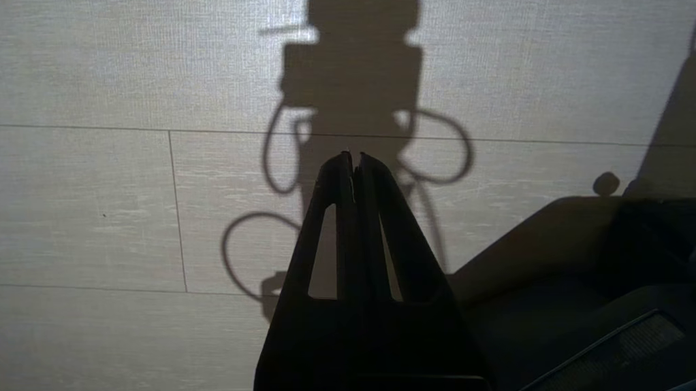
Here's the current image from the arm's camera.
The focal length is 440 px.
If I drew a straight line from the surface at (524,312) to the surface at (197,337), how long would it be? approx 378 millimeters
The surface at (197,337) is further than the surface at (475,62) by how much? Estimated 116 millimeters.
What's the 3D distance the surface at (475,62) to the surface at (114,94)? Approximately 348 millimeters.
how far away is the surface at (64,171) from the surface at (526,79) roughly 476 millimeters
